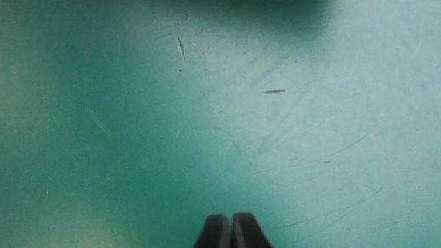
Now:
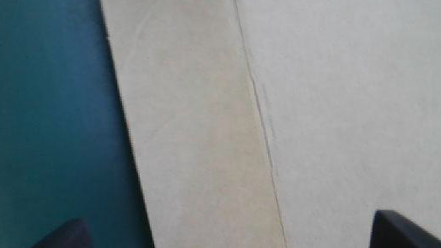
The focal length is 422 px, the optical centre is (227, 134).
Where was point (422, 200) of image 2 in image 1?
out of view
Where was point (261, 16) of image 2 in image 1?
out of view
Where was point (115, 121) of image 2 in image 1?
out of view
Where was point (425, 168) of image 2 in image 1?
out of view
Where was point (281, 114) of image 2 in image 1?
out of view
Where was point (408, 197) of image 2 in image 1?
out of view
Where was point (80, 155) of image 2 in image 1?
out of view
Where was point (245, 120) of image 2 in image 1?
out of view
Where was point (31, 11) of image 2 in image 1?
out of view
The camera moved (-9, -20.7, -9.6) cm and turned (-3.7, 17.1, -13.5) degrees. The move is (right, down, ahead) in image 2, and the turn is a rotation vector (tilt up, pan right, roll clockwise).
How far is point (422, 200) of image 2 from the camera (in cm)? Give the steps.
Match in image 1: out of view, so can't triangulate
Estimated depth ≈ 33.1 cm
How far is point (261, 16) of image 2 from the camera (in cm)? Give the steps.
Match in image 1: out of view, so can't triangulate
Estimated depth ≈ 30.8 cm
